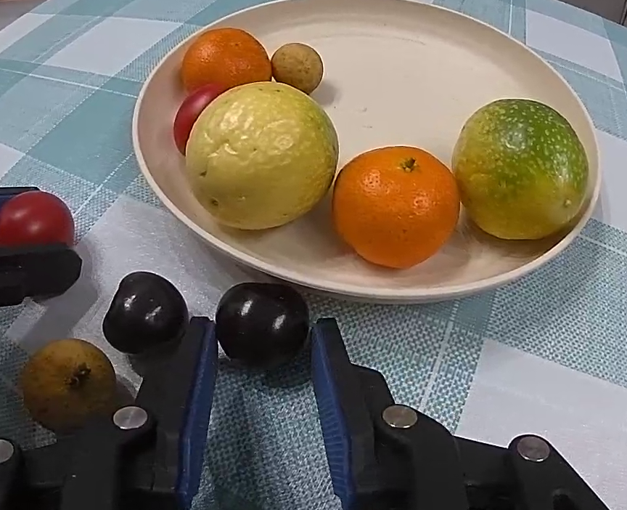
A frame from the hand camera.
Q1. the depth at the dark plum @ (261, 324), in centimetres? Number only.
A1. 12

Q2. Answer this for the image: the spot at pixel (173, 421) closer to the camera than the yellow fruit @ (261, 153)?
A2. yes

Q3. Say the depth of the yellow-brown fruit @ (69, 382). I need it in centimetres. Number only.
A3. 10

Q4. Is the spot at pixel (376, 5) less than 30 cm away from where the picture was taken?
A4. yes

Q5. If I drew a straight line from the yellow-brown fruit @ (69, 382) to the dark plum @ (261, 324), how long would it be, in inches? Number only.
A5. 2

